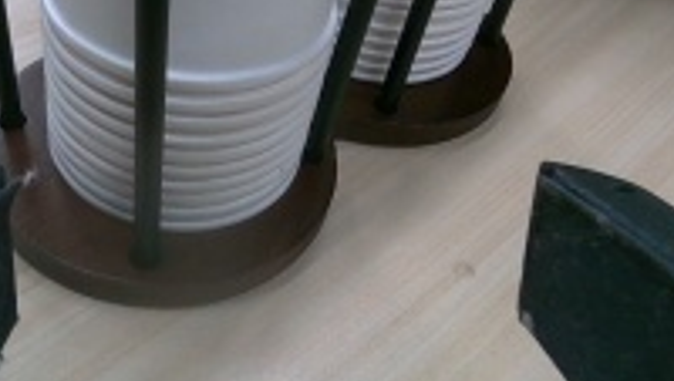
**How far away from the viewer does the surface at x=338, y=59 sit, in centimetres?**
~19.6 centimetres

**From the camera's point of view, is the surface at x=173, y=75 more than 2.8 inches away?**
yes

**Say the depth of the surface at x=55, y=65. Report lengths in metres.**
~0.166 metres

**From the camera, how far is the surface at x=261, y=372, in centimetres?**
~18.3 centimetres

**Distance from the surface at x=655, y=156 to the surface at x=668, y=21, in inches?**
~4.2 inches

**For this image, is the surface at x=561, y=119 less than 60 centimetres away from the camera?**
yes

